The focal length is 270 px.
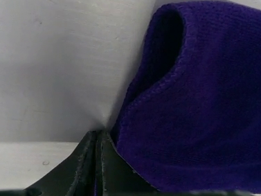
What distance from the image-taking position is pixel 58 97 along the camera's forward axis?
125 mm

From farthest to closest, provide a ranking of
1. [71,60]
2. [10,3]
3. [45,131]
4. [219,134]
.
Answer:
[219,134]
[45,131]
[71,60]
[10,3]

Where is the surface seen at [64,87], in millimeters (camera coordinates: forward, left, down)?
(123, 30, -5)

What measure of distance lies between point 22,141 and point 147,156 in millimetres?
72

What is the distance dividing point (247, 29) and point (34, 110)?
0.103 metres

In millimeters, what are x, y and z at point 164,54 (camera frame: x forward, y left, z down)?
(120, -15, -19)

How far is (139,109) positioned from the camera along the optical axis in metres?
0.133

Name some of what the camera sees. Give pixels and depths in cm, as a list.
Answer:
- purple towel (233, 115): 16.1 cm

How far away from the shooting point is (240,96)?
0.152 metres

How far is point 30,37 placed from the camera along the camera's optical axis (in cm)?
10.3

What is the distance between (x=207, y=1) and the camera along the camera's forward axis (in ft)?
0.356

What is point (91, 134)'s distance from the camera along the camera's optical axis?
0.136 m

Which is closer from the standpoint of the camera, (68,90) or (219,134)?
(68,90)

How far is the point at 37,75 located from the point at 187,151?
103 millimetres

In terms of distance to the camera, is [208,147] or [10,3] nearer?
[10,3]

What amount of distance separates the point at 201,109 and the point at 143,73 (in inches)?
1.71

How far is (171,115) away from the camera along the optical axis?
0.143 meters

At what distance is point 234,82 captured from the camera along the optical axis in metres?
0.144
